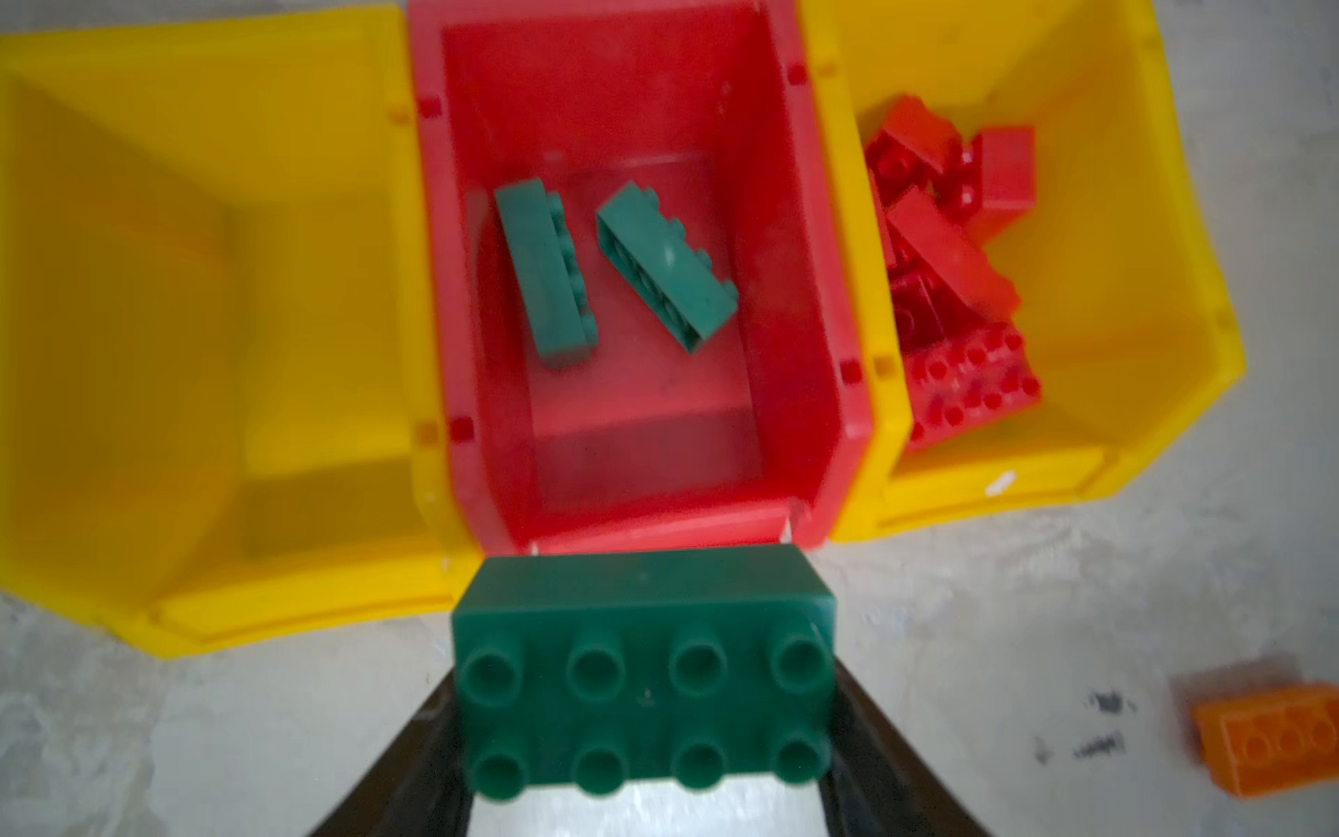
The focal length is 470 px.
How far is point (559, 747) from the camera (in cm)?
7.7
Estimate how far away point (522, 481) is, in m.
0.169
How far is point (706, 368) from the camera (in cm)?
21.1
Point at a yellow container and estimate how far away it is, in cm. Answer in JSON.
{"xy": [225, 451], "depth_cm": 18.8}
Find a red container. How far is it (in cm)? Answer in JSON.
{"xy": [648, 448], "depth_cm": 20.5}
